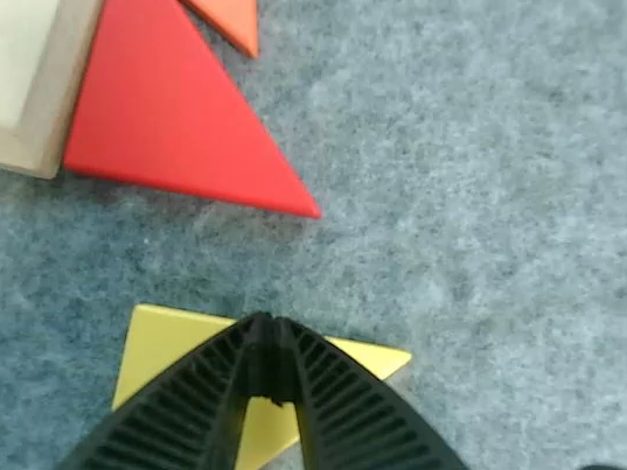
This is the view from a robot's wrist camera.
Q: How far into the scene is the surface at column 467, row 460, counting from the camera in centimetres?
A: 13.2 centimeters.
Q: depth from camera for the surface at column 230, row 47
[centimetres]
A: 14.6 centimeters.
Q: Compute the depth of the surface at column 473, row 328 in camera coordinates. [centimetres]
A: 13.5 centimeters.
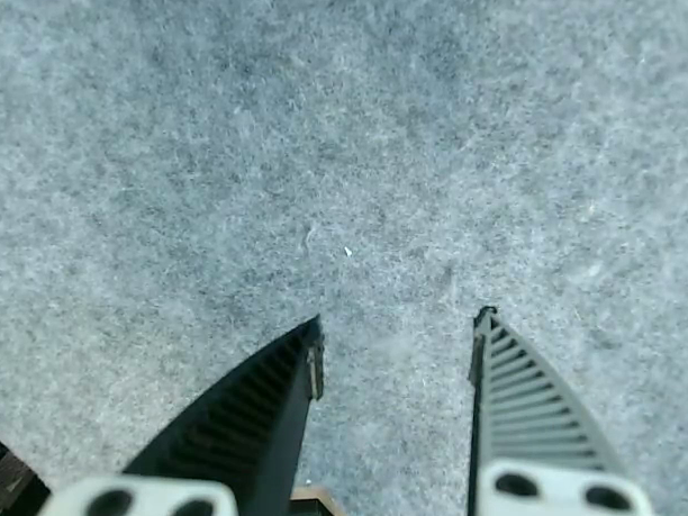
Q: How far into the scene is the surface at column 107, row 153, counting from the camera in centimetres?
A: 15.8 centimeters.
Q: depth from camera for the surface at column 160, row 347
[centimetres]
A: 18.1 centimeters.
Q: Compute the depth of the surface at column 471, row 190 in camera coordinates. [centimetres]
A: 15.8 centimeters.
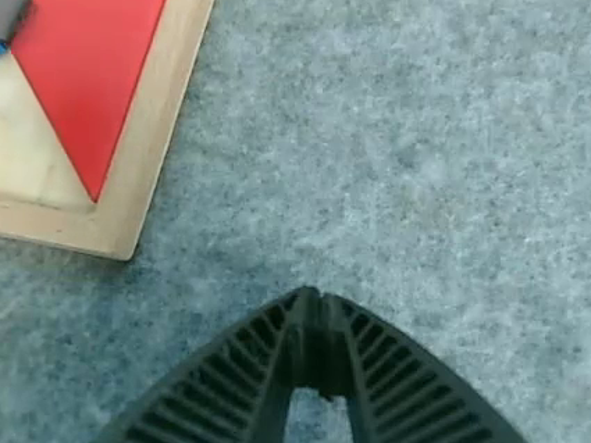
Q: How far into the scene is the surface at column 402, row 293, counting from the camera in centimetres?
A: 15.2 centimeters.
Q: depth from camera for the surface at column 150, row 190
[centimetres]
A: 17.1 centimeters.
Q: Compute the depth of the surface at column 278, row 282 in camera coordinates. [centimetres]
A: 16.0 centimeters.
